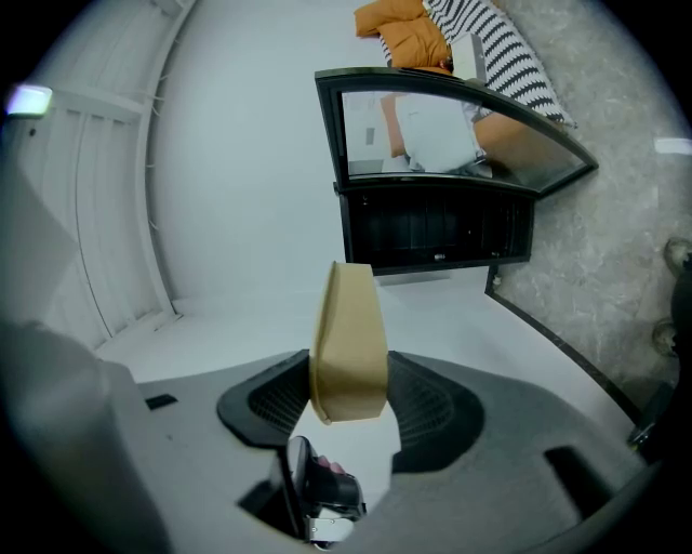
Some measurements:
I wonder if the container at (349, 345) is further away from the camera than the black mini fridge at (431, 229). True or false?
false
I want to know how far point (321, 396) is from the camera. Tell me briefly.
88mm, roughly.
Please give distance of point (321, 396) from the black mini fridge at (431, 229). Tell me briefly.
approx 1011mm
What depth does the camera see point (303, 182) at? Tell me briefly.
904mm or so.
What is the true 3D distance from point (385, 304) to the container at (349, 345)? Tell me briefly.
About 1000mm apart.
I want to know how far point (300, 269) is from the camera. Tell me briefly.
Roughly 1062mm.
